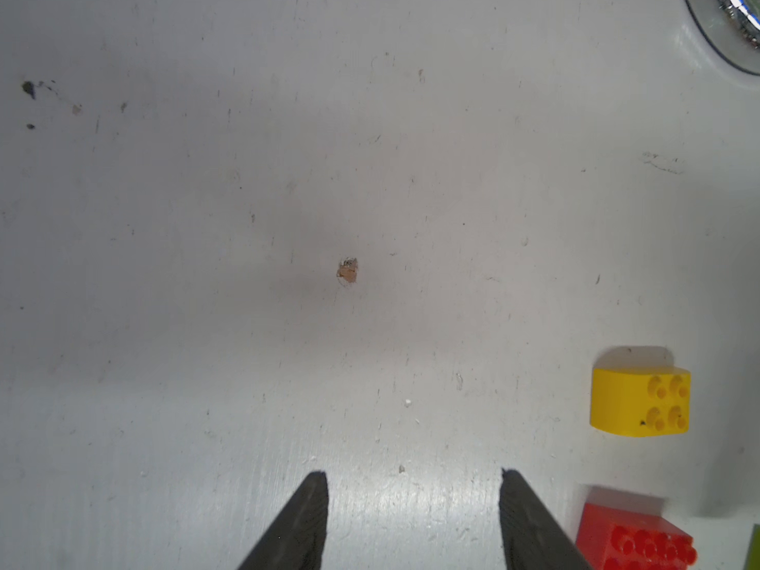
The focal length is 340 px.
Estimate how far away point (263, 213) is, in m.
0.15
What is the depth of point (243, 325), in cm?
14.9
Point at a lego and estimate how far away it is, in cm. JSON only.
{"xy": [639, 405], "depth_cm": 18.8}
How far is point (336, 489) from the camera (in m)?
0.16
